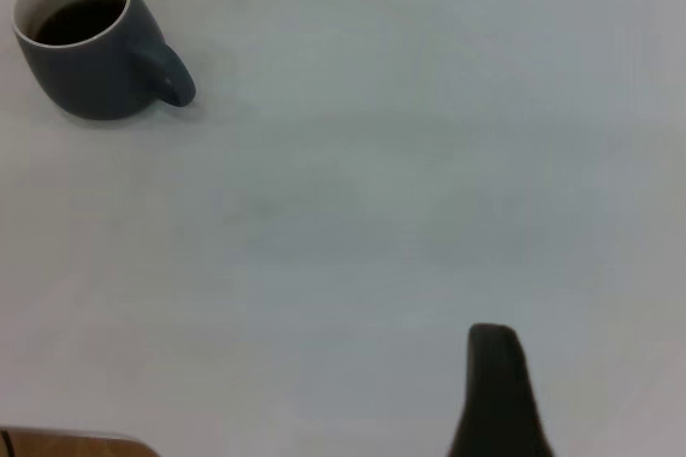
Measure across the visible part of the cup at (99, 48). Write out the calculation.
Physical span ≈ 9.7 cm
Edge pixels: (40, 85), (152, 15)
Span in the image = √((152 − 40)² + (85 − 15)²) = 132 px
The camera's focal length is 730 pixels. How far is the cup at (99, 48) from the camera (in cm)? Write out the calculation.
Distance = focal length × physical span ÷ span in the image = 730 × 9.7 ÷ 132 = 53.6 cm
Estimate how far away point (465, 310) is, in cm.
48.9
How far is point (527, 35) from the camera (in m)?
0.61
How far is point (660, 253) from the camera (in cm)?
51.0
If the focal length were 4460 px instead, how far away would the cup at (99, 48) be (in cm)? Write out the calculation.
Distance = focal length × physical span ÷ span in the image = 4460 × 9.7 ÷ 132 = 327.7 cm
